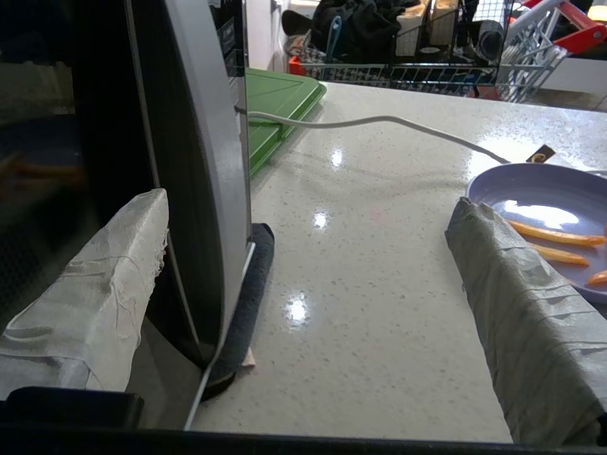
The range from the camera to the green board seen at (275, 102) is 582 millimetres.
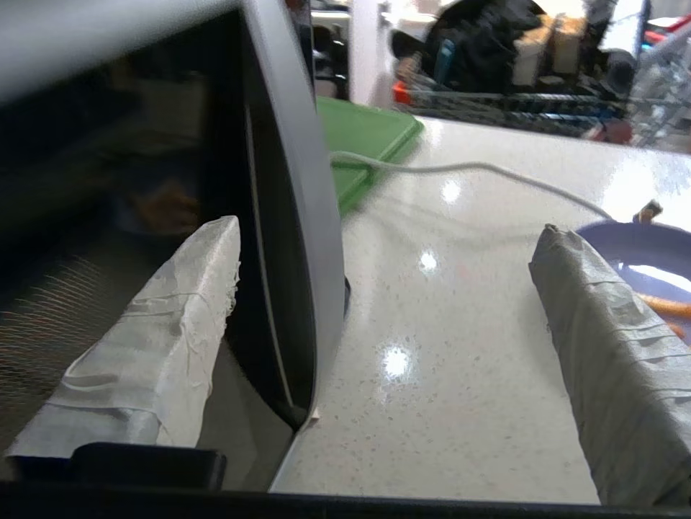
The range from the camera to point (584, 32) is 1061 millimetres.
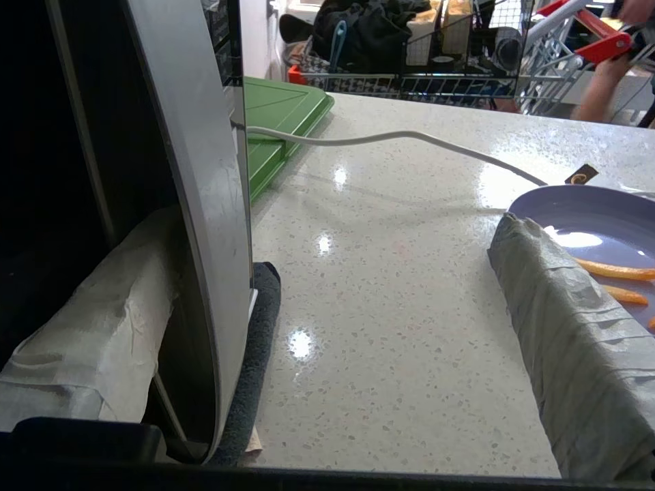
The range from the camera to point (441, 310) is 335 millimetres.
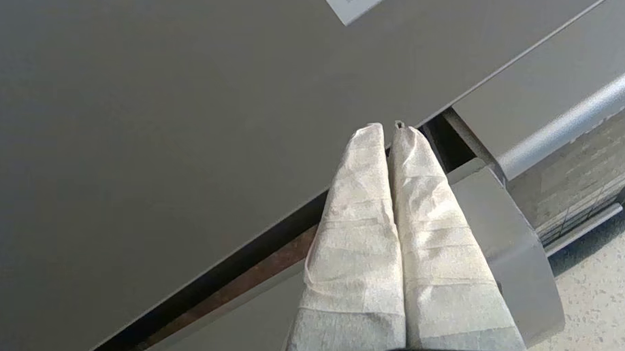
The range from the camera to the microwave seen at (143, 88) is 191 millimetres.
